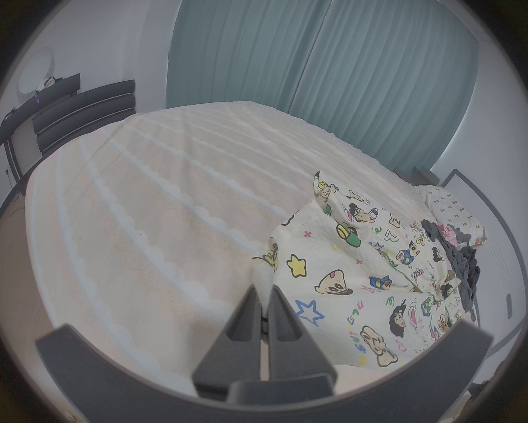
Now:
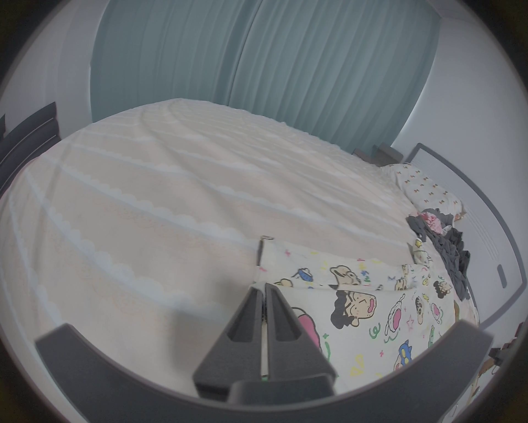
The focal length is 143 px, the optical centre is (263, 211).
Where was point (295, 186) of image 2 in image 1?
[332, 167]
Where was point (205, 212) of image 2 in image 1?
[287, 161]
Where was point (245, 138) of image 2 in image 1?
[304, 138]
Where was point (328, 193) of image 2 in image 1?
[353, 177]
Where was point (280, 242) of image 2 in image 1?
[320, 178]
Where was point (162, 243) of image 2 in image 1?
[270, 163]
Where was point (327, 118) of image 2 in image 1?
[372, 134]
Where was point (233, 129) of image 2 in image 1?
[296, 131]
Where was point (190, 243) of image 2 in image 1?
[282, 167]
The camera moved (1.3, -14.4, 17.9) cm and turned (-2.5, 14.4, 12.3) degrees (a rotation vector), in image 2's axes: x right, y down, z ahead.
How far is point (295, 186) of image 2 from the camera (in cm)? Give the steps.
Match in image 1: (332, 167)
Lens distortion: too large to triangulate
Depth ≈ 26.7 cm
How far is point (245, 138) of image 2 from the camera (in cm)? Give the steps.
Match in image 1: (304, 138)
Lens distortion: too large to triangulate
Depth ≈ 38.5 cm
